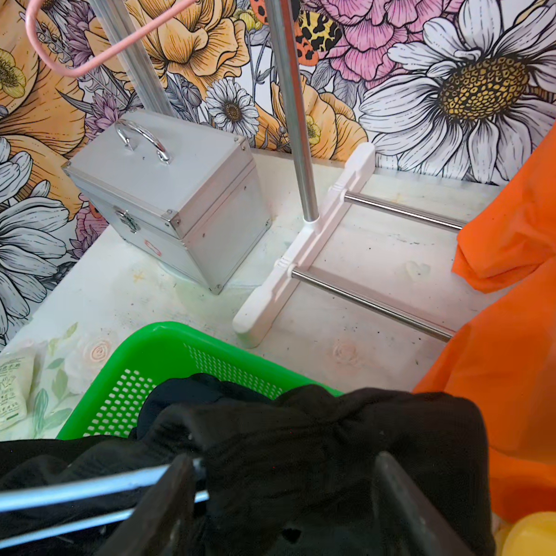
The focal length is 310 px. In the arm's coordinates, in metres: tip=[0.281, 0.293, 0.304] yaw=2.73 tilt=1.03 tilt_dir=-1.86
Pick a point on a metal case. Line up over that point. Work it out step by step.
Metal case: pixel (165, 174)
Spot straight below the gripper: (336, 490)
Error right in the image ≈ -0.188 m
Error up in the image ≈ 0.329 m
Image right, in the arm's axes = (cos(yaw), sin(yaw)) = (cos(2.73), sin(2.73)) = (-0.916, 0.400)
Image up, in the arm's axes = (-sin(yaw), cos(yaw)) = (-0.400, -0.916)
Move = error right * image right + error up * image up = -0.188 * (-0.916, 0.400) + 0.329 * (-0.400, -0.916) = (0.041, -0.377) m
Goal = tip + move = (0.281, 0.293) + (0.041, -0.377) = (0.322, -0.084) m
Distance to move = sqrt(0.041^2 + (-0.377)^2) = 0.379 m
Lined up to begin with (within 0.02 m)? 0.379 >= 0.02, so no
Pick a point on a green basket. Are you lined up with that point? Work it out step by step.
Green basket: pixel (165, 352)
Spot straight below the gripper: (336, 490)
Error right in the image ≈ -0.198 m
Error up in the image ≈ 0.135 m
Image right, in the arm's axes = (cos(yaw), sin(yaw)) = (cos(2.73), sin(2.73)) = (-0.916, 0.400)
Image up, in the arm's axes = (-sin(yaw), cos(yaw)) = (-0.400, -0.916)
Move = error right * image right + error up * image up = -0.198 * (-0.916, 0.400) + 0.135 * (-0.400, -0.916) = (0.127, -0.203) m
Goal = tip + move = (0.281, 0.293) + (0.127, -0.203) = (0.408, 0.090) m
Distance to move = sqrt(0.127^2 + (-0.203)^2) = 0.239 m
Lined up (within 0.02 m)? 0.239 >= 0.02, so no
